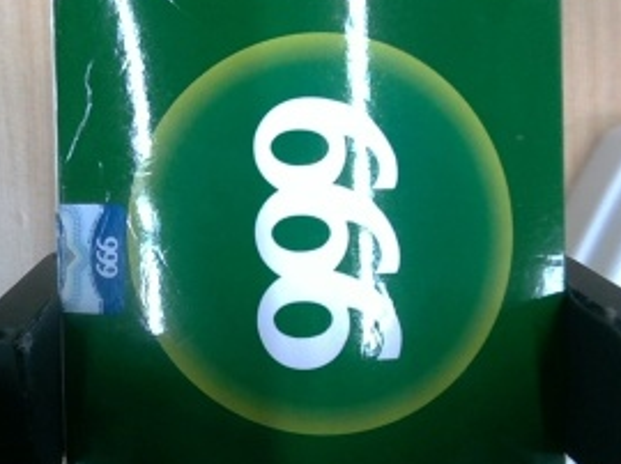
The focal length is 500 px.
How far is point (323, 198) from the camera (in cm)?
7.5
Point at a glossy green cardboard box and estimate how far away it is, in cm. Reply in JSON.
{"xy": [311, 178], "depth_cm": 7.4}
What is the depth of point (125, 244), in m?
0.07
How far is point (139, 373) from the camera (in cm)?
7.5
